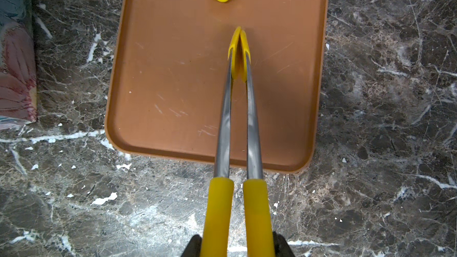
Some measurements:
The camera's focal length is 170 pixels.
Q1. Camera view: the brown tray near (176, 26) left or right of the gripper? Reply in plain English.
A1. In the photo, the brown tray is found to the left of the gripper.

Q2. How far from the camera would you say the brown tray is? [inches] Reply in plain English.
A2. The camera depth at the brown tray is 9.2 in.

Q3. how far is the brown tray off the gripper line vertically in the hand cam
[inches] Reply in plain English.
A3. To bring the jaws onto the brown tray vertically in the wrist view, the gripper should travel 4.5 in up.

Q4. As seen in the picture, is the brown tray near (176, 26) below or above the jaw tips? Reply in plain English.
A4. The brown tray near (176, 26) appears above the jaw tips in the picture.

